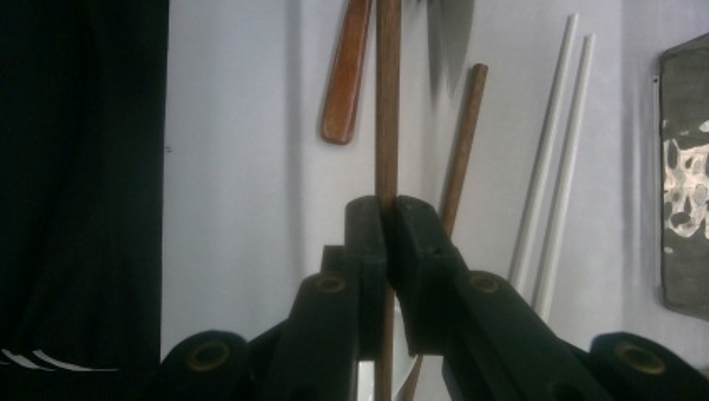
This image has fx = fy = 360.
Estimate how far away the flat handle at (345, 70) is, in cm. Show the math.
Physical size ≈ 1.3 cm
Edge pixels: (332, 69), (360, 73)
Size in pixels = √((360 - 332)² + (73 - 69)²) = 28 px
Depth = focal length · physical size / size in pixels = 360 · 1.3 / 28 = 16.7 cm
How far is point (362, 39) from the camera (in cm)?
17.3
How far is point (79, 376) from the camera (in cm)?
20.6
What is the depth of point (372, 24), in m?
0.179
